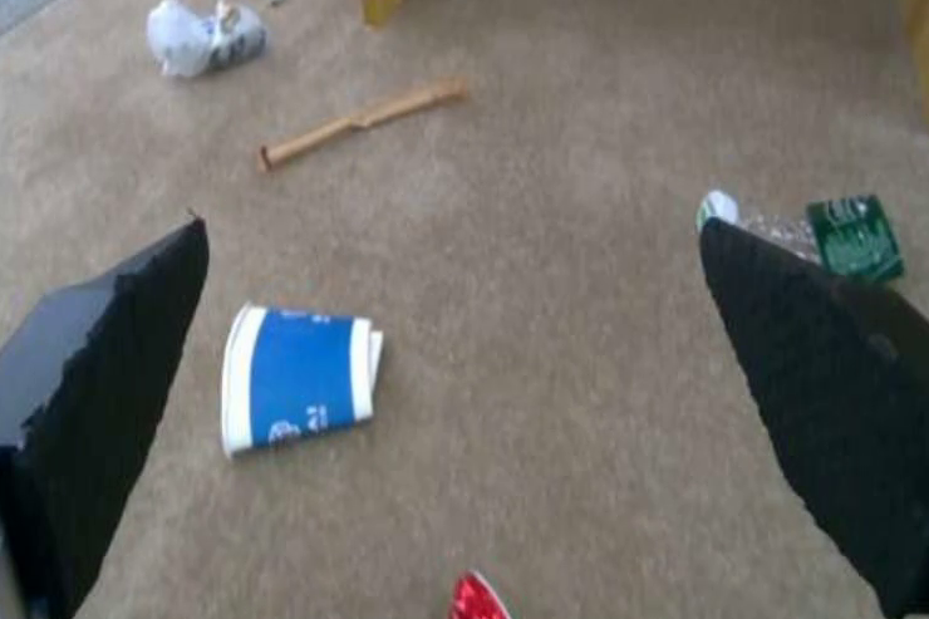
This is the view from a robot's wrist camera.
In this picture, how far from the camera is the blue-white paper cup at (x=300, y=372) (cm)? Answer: 47.3cm
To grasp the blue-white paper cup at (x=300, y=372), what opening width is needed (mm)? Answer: 118mm
